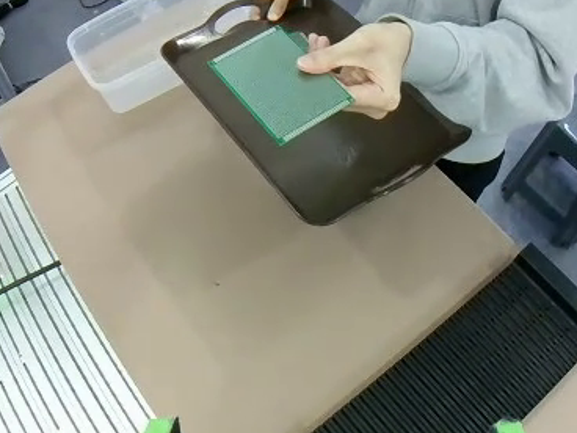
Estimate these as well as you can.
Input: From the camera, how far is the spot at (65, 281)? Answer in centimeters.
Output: 99.7cm
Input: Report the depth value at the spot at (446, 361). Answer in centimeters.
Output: 73.5cm
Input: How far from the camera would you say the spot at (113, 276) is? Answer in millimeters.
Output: 853mm
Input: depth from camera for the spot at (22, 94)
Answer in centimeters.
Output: 107.6cm
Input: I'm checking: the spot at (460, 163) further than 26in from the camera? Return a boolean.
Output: true
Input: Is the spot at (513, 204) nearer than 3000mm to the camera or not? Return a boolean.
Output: true
